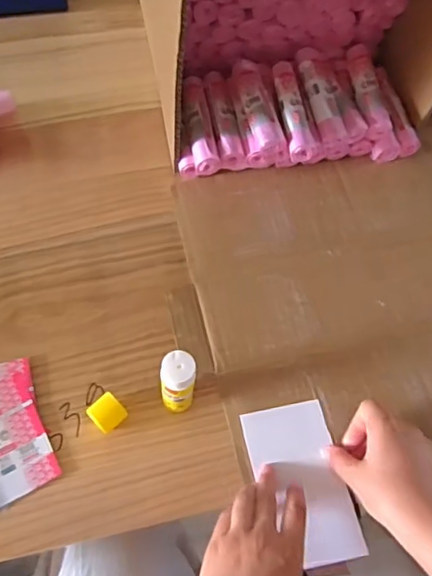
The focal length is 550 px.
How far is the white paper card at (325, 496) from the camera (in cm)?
51.1
